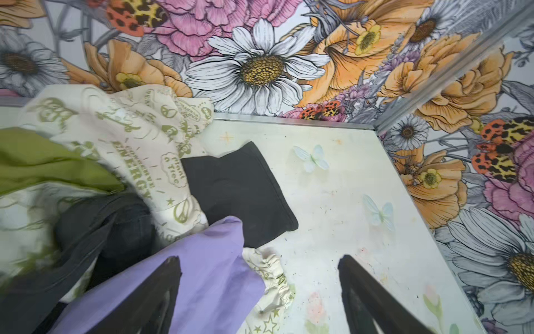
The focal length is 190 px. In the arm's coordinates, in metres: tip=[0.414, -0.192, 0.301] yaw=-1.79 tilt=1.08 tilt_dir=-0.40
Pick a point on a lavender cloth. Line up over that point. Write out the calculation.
Lavender cloth: at (221, 289)
Going straight down, the gripper lands at: (210, 285)
Error right in the picture ≈ 0.017 m
Error up in the picture ≈ -0.003 m
Picture right, in the arm's axes = (cos(yaw), sin(yaw)) = (cos(-1.79), sin(-1.79)) = (-0.217, -0.976)
Picture up, in the arm's axes = (-sin(yaw), cos(yaw)) = (0.976, -0.217)
Move = error right · picture right + error up · picture up = 0.017 · (-0.217, -0.976) + (-0.003) · (0.976, -0.217) = (-0.007, -0.016) m
New position = tip + move = (0.414, -0.192) + (-0.007, -0.016) = (0.407, -0.208) m
Distance to move = √((-0.007)² + (-0.016)²) = 0.017 m
Lined up before moving (within 0.02 m)? 0.017 < 0.02, so yes
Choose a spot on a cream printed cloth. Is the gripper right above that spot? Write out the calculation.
Cream printed cloth: at (132, 129)
Going straight down, the gripper lands at: (210, 285)
Error right in the picture ≈ -0.130 m
Error up in the picture ≈ 0.156 m
Picture right, in the arm's axes = (cos(yaw), sin(yaw)) = (cos(-1.79), sin(-1.79)) = (-0.217, -0.976)
Picture up, in the arm's axes = (-sin(yaw), cos(yaw)) = (0.976, -0.217)
Move = error right · picture right + error up · picture up = -0.130 · (-0.217, -0.976) + 0.156 · (0.976, -0.217) = (0.180, 0.093) m
New position = tip + move = (0.414, -0.192) + (0.180, 0.093) = (0.594, -0.099) m
Distance to move = √(0.180² + 0.093²) = 0.203 m
Lined up (within 0.02 m)? 0.203 ≥ 0.02, so no
